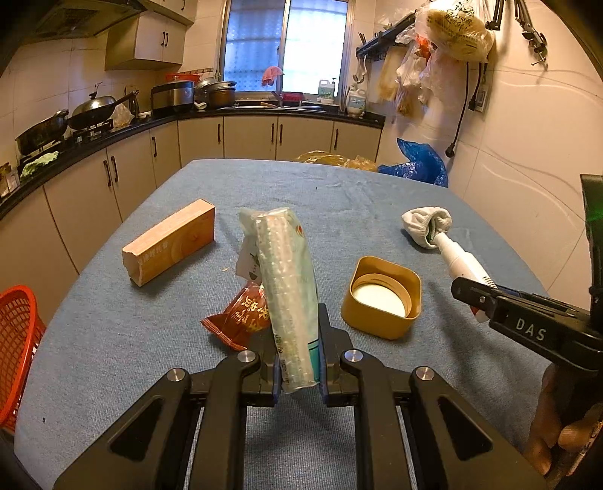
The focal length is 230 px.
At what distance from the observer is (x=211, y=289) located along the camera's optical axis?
0.637ft

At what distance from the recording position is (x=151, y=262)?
0.175 metres

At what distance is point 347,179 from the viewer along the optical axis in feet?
1.519

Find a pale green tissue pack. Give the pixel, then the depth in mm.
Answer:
(286,286), 85 mm

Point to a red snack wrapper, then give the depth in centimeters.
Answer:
[237, 319], 14.1 centimeters

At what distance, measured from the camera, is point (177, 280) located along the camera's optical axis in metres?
0.196

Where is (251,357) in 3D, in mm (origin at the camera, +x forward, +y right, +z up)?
(77, -18, -39)

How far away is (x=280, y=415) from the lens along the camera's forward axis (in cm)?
11.6

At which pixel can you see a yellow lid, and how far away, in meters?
(381, 301), 0.202 meters

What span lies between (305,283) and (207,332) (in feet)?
0.365

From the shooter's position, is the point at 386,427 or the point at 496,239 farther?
the point at 496,239

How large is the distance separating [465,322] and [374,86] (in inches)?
71.51

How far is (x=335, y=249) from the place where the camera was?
0.263m

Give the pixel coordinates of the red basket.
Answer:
(16, 339)

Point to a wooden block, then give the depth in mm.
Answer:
(169, 241), 185 mm

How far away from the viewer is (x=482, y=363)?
145 mm

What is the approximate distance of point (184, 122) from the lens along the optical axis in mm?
1289

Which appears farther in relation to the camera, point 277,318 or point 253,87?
point 253,87

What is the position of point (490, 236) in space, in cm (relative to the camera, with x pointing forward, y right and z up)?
(34.9, 38.5, 2.7)

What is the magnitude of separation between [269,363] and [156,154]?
4.916 ft

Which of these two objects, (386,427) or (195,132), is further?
(195,132)

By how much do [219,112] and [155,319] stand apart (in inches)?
61.56
